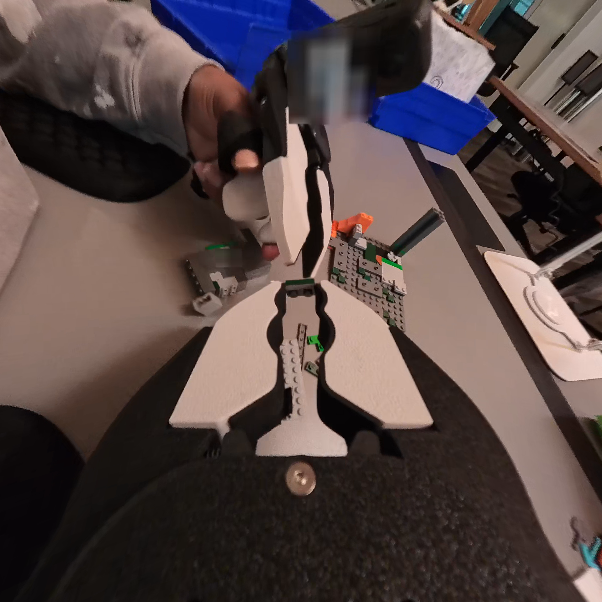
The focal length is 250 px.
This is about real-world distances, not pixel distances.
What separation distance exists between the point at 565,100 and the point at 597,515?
18.422 feet

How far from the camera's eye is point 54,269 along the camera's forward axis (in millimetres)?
186

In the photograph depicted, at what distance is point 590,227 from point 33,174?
2175mm

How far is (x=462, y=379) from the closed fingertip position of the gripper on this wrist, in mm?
243

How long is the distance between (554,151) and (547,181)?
1.587 m

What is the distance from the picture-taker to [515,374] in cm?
31.5

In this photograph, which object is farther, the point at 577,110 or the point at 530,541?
the point at 577,110

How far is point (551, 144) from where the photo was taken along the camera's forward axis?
8.489 feet

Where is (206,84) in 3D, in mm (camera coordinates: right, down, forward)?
(-69, -159, 185)

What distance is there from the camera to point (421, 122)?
565 mm

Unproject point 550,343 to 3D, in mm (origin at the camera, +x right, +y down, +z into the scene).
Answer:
(370, 63, 374)

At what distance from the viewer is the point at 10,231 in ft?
0.591

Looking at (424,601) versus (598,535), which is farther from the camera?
(598,535)

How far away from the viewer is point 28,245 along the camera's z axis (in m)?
0.188

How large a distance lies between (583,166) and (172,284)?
6.355 feet

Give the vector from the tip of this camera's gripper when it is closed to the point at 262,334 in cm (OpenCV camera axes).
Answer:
(-1.4, 2.1, -5.3)

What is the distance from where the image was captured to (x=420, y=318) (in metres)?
0.303

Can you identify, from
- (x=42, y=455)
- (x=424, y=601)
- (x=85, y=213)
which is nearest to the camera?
(x=424, y=601)

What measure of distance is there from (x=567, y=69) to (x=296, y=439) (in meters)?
5.780

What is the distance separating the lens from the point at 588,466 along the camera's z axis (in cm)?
28.2

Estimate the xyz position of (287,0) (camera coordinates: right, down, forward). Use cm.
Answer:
(-2.6, -59.7, 50.1)

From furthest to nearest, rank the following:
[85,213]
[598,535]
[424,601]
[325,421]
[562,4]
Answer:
[562,4]
[598,535]
[85,213]
[325,421]
[424,601]

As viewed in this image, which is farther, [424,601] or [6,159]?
[6,159]

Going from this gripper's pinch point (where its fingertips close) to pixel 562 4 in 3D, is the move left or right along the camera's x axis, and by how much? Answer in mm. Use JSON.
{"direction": "right", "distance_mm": 3537}

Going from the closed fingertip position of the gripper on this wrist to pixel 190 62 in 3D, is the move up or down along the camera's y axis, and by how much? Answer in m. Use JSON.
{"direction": "up", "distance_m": 0.174}

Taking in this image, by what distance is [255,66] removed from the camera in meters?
0.349

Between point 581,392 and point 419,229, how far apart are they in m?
0.323
